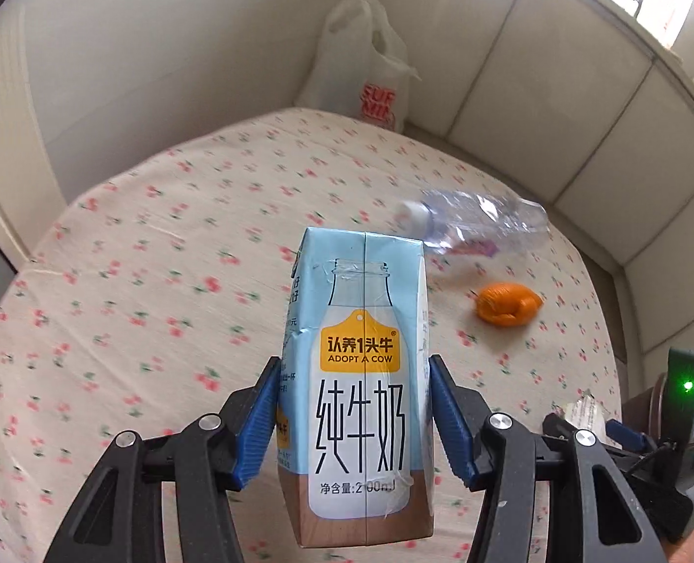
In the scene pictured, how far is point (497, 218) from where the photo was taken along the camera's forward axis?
24.9cm

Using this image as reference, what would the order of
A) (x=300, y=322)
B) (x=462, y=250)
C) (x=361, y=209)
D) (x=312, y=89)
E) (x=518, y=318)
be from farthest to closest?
1. (x=312, y=89)
2. (x=361, y=209)
3. (x=462, y=250)
4. (x=518, y=318)
5. (x=300, y=322)

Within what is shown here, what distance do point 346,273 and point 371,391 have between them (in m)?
0.043

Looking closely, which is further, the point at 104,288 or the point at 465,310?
the point at 465,310

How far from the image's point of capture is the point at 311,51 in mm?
584

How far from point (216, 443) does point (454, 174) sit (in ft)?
1.242

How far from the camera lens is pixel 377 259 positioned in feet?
0.377

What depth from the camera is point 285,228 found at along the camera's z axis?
9.42 inches

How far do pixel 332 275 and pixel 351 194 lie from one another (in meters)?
0.189

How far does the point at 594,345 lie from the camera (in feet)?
0.836

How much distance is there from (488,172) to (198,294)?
902mm

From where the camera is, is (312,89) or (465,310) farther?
(312,89)

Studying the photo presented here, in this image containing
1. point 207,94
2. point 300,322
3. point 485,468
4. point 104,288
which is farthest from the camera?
point 207,94

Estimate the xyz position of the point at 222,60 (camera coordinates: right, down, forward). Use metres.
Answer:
(-0.218, -0.384, 0.390)

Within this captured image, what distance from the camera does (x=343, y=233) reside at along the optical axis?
117mm

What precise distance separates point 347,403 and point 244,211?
196mm

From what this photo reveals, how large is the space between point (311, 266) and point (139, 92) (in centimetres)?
41.8

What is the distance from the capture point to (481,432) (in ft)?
0.231

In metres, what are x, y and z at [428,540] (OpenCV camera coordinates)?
(0.049, 0.159, 0.130)

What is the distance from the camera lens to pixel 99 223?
19.3cm

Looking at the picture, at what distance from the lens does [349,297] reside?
10.8 centimetres

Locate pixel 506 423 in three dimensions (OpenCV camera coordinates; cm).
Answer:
(4.5, 4.0, 7.0)

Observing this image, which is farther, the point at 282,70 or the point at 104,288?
the point at 282,70
